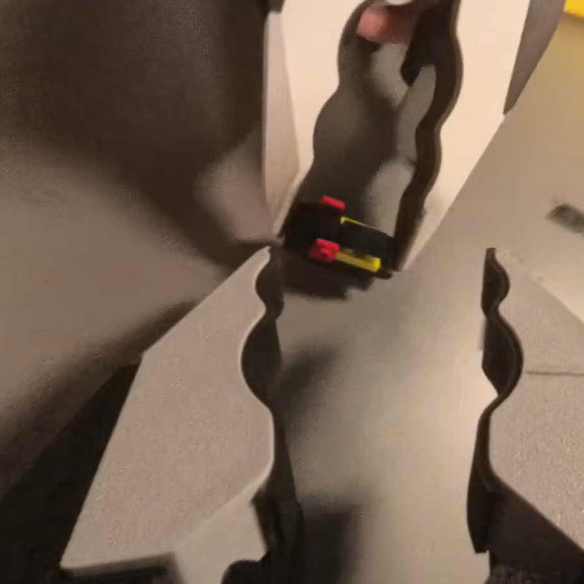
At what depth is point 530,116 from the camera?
0.246m

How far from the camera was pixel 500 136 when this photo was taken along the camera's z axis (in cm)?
23.5

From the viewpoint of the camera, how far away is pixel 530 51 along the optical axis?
160 millimetres

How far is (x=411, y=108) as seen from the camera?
0.201m

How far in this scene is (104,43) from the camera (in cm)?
21.5

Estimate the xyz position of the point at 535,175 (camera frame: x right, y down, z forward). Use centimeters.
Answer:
(11.8, -5.6, 22.8)

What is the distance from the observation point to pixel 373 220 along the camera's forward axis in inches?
7.89

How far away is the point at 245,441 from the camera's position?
0.263ft

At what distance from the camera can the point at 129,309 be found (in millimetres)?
170

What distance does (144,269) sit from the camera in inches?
6.95

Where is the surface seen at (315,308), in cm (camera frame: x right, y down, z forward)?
(1.0, 0.5, 18.0)
